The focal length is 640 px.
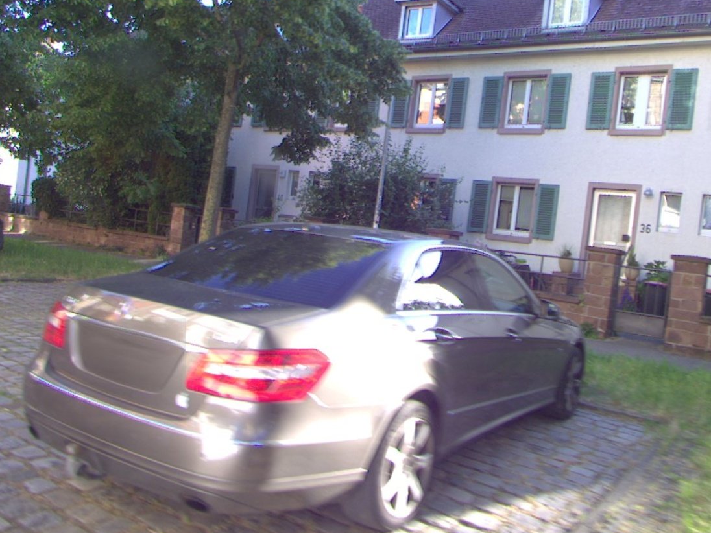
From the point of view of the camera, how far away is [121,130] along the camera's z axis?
12.6 metres

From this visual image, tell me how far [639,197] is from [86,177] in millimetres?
15479

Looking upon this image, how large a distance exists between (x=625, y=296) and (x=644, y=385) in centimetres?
742

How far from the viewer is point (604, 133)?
15.0 meters

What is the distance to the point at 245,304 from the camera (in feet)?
9.61

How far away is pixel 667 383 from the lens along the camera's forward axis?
6610mm

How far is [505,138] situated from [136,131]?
893cm

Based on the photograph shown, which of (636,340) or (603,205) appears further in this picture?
(603,205)

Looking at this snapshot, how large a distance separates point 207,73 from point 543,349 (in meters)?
9.97

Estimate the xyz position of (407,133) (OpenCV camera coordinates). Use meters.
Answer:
(1.52, -3.72, 18.40)

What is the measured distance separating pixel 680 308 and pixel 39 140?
18871mm

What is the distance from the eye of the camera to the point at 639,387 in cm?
677

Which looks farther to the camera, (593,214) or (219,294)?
(593,214)

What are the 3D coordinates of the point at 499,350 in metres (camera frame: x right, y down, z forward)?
(0.94, 0.52, 4.08)

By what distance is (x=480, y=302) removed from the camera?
3948 mm

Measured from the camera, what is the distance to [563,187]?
50.9 feet

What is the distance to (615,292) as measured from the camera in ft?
36.3

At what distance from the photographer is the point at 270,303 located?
297 centimetres

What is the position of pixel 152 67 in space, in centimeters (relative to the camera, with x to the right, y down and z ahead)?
(-355, -339, 1169)

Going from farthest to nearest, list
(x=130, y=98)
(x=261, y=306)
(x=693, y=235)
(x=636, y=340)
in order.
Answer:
(x=693, y=235) → (x=130, y=98) → (x=636, y=340) → (x=261, y=306)

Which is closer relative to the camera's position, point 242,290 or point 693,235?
point 242,290

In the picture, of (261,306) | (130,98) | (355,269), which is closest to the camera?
(261,306)

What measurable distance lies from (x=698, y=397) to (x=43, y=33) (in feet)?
33.4
